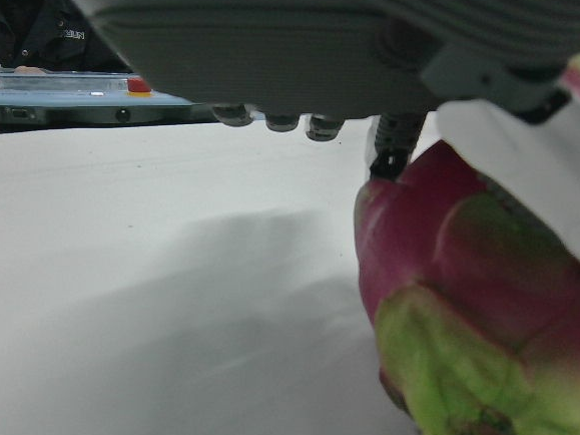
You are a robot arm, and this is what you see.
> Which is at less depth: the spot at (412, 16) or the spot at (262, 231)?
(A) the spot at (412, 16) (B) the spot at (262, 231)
A
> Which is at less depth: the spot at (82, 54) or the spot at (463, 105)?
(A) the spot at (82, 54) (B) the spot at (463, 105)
B
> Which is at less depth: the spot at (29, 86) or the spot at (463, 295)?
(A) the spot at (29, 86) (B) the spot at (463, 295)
B
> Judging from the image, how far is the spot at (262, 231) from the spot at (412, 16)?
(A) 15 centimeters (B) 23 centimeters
B
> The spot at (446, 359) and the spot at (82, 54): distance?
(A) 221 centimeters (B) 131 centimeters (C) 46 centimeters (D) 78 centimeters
B
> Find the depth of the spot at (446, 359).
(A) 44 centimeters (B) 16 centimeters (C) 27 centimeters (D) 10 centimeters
D
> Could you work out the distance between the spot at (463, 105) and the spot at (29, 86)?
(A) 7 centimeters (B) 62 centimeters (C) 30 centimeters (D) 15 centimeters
B
